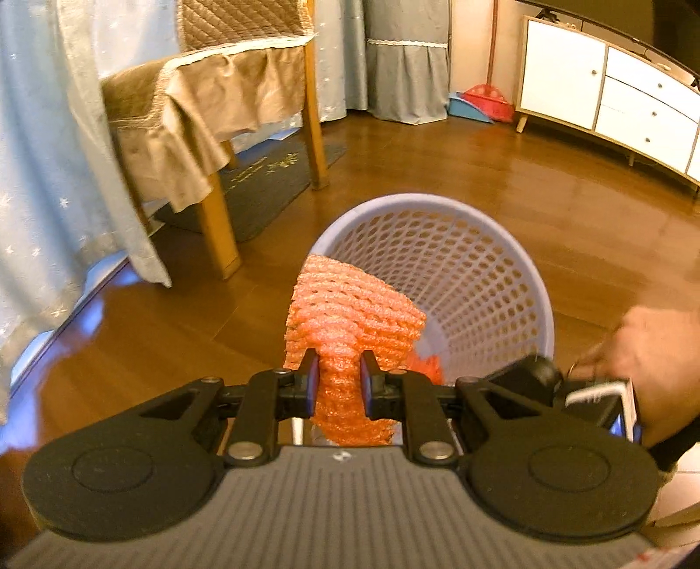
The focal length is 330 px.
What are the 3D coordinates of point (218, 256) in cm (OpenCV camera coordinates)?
(-22.8, -3.9, 57.7)

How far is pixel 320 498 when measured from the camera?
4.7 cm

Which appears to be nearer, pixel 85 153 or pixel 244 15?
pixel 85 153

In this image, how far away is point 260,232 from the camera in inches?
28.35

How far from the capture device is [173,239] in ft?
2.394

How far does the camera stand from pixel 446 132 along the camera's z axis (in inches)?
46.39

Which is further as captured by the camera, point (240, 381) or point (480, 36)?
point (480, 36)

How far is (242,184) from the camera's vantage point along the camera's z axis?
0.899m

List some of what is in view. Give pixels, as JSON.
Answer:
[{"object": "basket", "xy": [503, 245]}, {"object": "orange foam net", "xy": [350, 315]}]

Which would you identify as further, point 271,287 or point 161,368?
point 271,287

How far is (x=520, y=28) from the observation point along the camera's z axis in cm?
101.3

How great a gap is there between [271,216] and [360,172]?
0.315 meters

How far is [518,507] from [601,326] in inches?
25.18

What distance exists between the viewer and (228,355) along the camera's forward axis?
486 mm

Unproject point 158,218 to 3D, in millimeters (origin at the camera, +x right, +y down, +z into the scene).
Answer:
(-511, -166, 802)

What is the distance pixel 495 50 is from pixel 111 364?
5.987 ft

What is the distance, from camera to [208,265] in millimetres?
645

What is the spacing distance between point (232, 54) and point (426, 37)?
105.2cm
